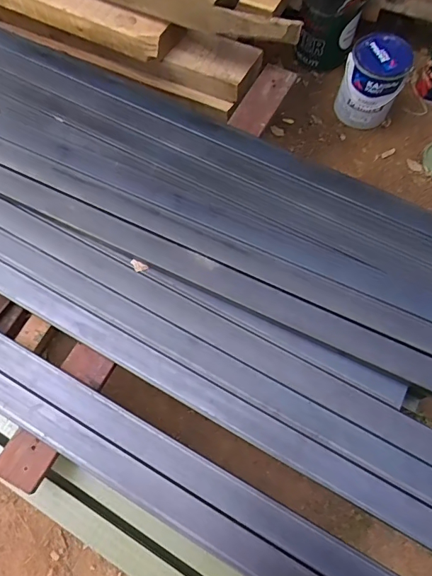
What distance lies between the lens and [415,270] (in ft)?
2.69

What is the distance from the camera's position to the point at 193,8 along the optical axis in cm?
102.7

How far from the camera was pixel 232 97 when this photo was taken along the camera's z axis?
1.14m

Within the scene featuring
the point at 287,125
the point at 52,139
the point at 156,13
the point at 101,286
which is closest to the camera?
the point at 101,286

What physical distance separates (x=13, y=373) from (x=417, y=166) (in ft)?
3.99

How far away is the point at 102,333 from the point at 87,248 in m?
0.18

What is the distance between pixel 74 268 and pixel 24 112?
0.46 metres

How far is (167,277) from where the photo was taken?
84.0cm

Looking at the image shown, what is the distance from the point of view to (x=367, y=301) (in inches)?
31.01

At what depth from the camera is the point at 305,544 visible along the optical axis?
67.4cm

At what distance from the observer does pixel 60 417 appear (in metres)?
0.75

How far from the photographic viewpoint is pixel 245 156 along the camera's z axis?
0.95m

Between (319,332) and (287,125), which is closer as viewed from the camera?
(319,332)

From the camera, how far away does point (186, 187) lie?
2.935 feet

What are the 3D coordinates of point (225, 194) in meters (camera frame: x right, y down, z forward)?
(0.020, -0.198, 0.893)

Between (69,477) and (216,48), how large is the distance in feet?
3.69

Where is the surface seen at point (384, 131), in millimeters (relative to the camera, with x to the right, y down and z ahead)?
(515, -478, 1283)

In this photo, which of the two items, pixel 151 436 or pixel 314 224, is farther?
pixel 314 224

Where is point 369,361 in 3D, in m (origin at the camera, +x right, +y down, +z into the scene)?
(0.276, 0.132, 0.754)

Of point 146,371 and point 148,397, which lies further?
point 148,397

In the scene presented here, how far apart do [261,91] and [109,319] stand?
2.209ft

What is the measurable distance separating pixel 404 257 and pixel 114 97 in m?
0.78

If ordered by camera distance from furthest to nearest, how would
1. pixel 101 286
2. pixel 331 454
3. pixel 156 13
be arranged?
1. pixel 156 13
2. pixel 101 286
3. pixel 331 454
